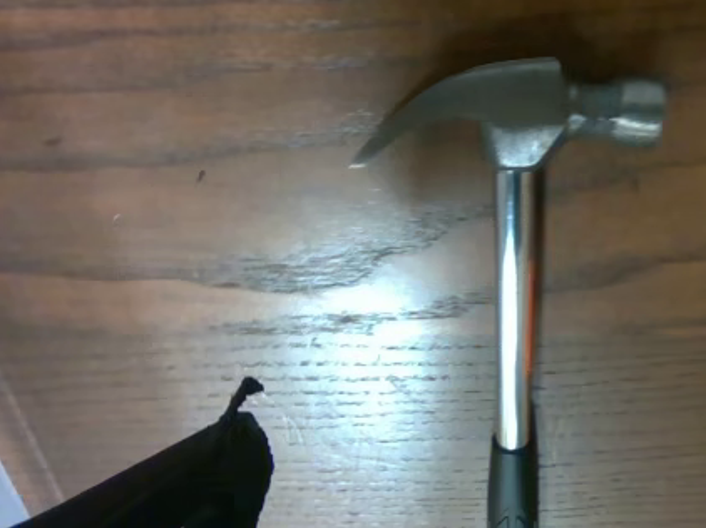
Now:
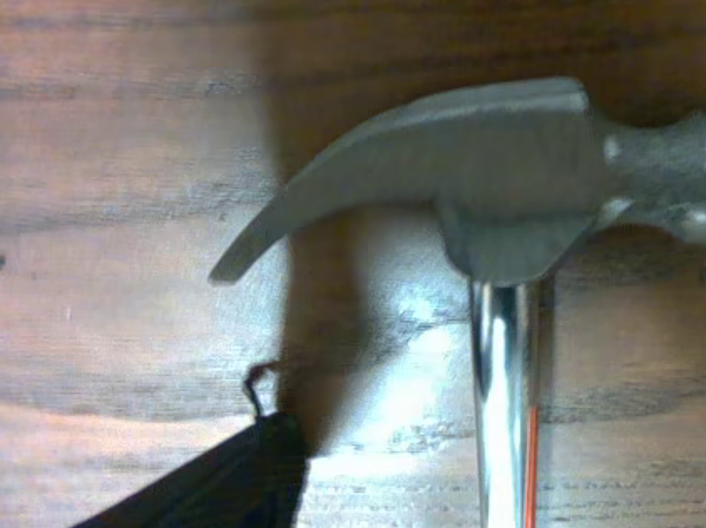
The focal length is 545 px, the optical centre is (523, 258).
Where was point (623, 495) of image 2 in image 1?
[591, 352]
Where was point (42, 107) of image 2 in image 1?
[248, 77]
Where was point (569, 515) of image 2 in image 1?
[555, 369]
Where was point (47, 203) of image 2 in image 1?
[238, 136]
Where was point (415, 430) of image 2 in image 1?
[452, 298]
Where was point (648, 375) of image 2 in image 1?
[604, 255]
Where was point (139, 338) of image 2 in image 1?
[278, 229]
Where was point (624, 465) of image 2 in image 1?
[591, 326]
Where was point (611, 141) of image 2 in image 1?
[573, 87]
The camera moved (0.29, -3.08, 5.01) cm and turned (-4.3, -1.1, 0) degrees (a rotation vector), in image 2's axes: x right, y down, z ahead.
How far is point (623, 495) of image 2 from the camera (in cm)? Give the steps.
In image 1: (591, 352)
Lens distortion: small
Corrected for the turn = (591, 352) rotated by (4.3, 1.1, 0) degrees = (601, 311)
Shift in y = 311 - 495 = -184 px
Pixels from centre = 311 - 258 = 53 px
Depth = (focal length * move down - pixels from centre * move ahead) / shift = (545 * (-3.08) - 53 * 5.01) / (-184) = (-1678.6 - 265.53) / (-184) = -1944.13 / (-184) = 10.6 cm
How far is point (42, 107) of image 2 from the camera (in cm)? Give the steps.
In image 1: (248, 77)
Lens distortion: small
Corrected for the turn = (248, 77) rotated by (4.3, 1.1, 0) degrees = (253, 32)
Shift in x = 253 - 42 = 211 px
Pixels from centre = 253 - 523 = -270 px
Depth = (focal length * move right - pixels from centre * move ahead) / shift = (545 * 0.29 - (-270) * 5.01) / 211 = (158.05 - (-1352.7)) / 211 = 1510.75 / 211 = 7.2 cm
